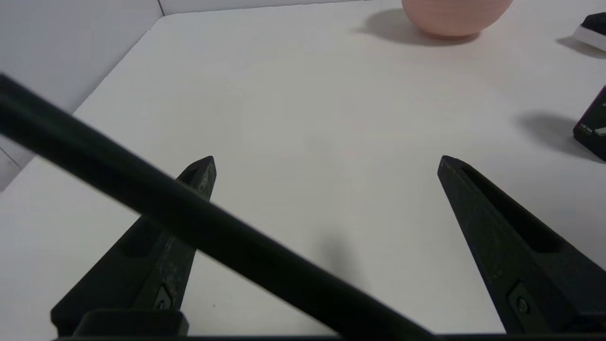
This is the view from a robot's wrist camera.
Looking through the camera, the spot at <230, 108> is about 321 millimeters away.
Looking through the camera, the spot at <431, 261> is about 186 millimeters away.
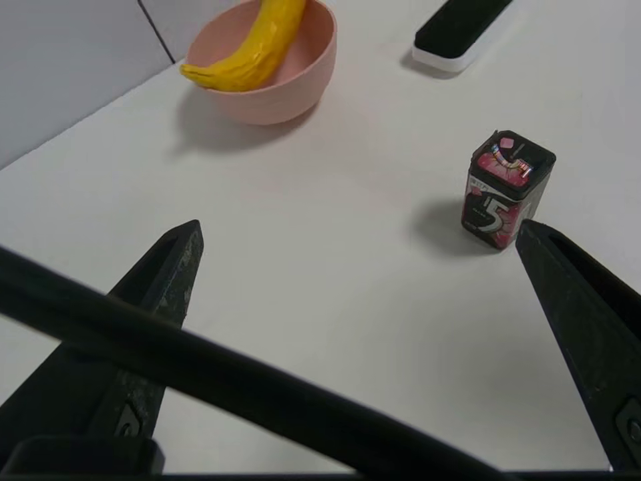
Looking through the camera, the spot at <597, 449> is about 252 millimeters away.
Looking through the camera, the spot at <58, 398> is about 67 millimeters away.
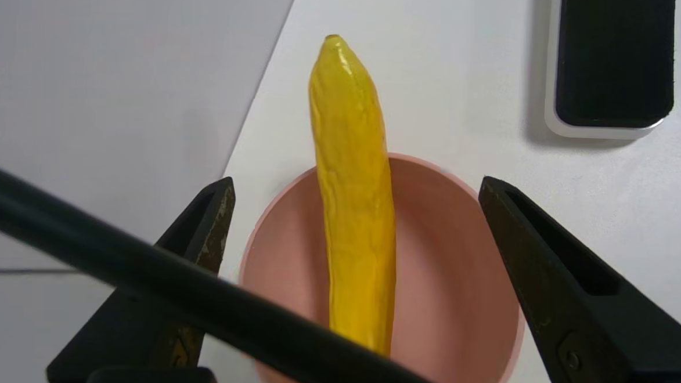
Looking through the camera, the spot at <279, 213> is about 235 millimeters away.
Looking through the camera, the spot at <629, 145> is about 241 millimeters away.
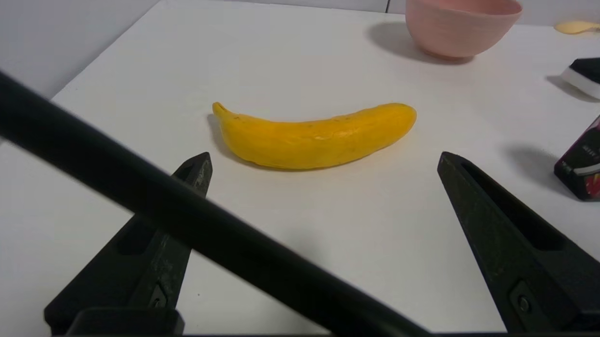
Looking through the camera, the spot at <12, 215> is about 213 millimeters away.
Looking through the camera, the spot at <223, 126> is about 255 millimeters away.
